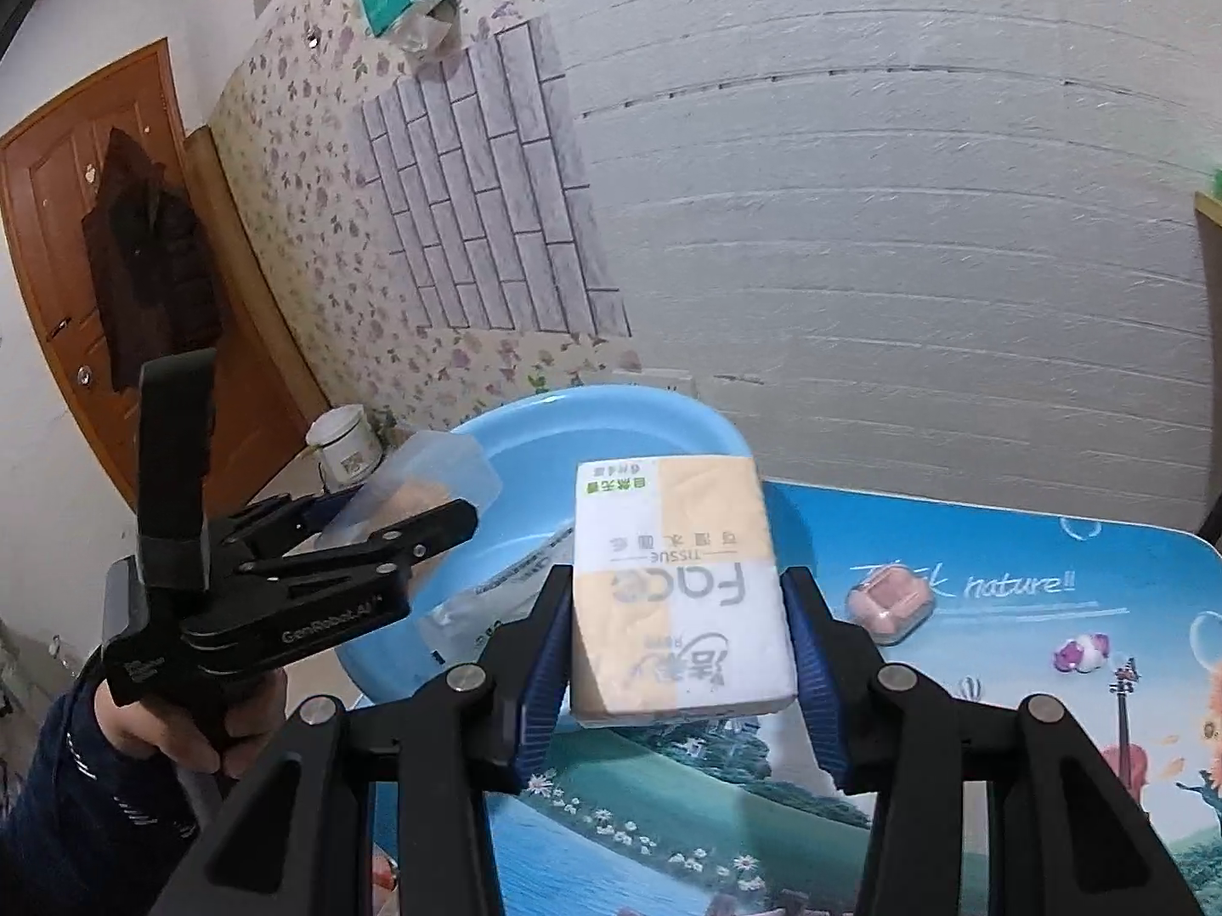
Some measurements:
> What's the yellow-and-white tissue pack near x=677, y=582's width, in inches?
Just about 1.7 in.
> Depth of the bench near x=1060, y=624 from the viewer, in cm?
Close to 23.8 cm.
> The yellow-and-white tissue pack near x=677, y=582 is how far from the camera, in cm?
That's 10.8 cm.
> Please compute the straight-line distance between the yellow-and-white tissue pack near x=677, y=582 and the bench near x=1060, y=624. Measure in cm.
Somewhere around 27.7 cm.
